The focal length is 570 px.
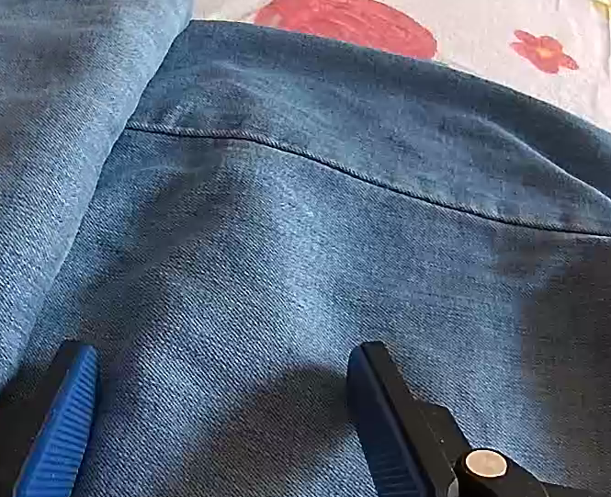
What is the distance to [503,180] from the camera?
0.534ft

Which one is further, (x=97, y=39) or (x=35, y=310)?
(x=97, y=39)

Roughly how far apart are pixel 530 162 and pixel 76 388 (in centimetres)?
14.4

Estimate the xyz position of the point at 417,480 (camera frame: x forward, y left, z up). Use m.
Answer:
(0.078, -0.017, -0.034)

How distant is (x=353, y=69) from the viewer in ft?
0.608

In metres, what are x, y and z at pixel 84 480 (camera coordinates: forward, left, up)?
(0.095, 0.040, -0.045)

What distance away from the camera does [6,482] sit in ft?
0.221

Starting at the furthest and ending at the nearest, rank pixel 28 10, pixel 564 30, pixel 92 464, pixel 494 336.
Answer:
pixel 564 30 → pixel 28 10 → pixel 494 336 → pixel 92 464

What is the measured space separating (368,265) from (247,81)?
7.4 centimetres

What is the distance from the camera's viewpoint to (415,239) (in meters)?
0.146

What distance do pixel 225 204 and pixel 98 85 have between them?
0.155 feet

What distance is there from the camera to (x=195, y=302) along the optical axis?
12.0cm

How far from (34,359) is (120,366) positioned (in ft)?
0.062

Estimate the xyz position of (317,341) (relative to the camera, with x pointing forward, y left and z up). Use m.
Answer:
(0.122, -0.003, -0.020)

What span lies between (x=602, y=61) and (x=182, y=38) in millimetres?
187

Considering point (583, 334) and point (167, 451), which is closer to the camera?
point (167, 451)

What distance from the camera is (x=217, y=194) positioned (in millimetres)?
139

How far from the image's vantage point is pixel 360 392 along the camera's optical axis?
10.7 cm

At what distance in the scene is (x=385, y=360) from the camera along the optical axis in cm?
10.7

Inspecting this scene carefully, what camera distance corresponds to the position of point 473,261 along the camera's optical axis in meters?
0.144

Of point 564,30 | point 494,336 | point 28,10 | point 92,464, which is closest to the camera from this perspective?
point 92,464

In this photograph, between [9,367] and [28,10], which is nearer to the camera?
[9,367]

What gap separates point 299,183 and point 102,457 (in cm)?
8.4
